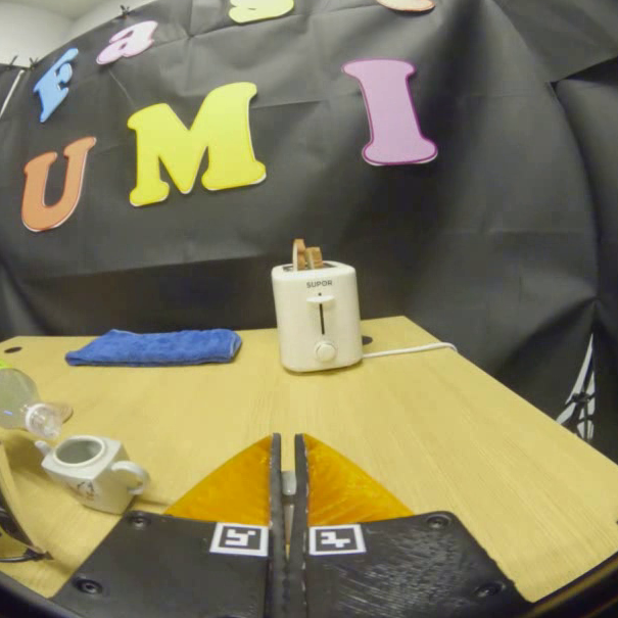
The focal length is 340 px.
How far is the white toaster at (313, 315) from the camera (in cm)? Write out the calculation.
Actual size ≈ 12.5 cm
Opposite edges: (276, 319), (359, 312)
Apparent size = √((359 - 276)² + (319 - 312)²) = 83 px
Distance = focal length × actual size / apparent size = 340 × 12.5 / 83 = 51.2 cm
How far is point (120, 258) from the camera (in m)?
0.81
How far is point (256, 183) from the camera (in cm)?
70.3
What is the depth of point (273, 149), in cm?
67.5
